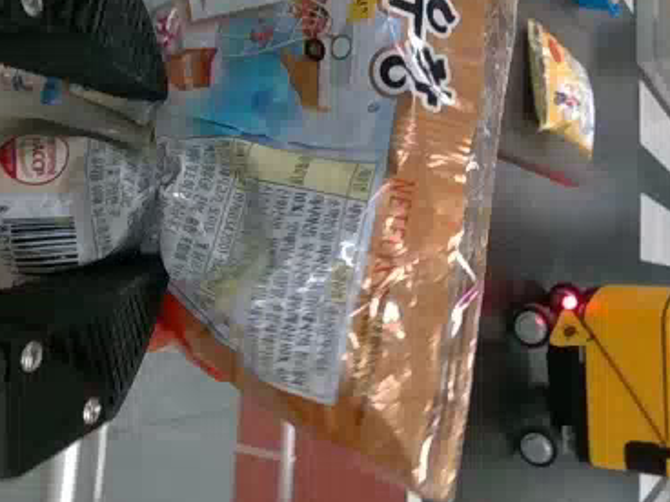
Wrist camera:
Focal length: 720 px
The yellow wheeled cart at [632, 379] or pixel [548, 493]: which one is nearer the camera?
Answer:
The yellow wheeled cart at [632, 379], I think.
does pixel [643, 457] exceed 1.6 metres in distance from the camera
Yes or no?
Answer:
Yes.
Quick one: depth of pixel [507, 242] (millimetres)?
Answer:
3153 millimetres.
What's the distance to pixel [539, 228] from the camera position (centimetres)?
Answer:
346.0 centimetres from the camera.
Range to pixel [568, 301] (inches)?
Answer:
It's 119.2 inches away.
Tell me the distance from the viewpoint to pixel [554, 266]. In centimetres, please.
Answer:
Close to 361.8 centimetres.
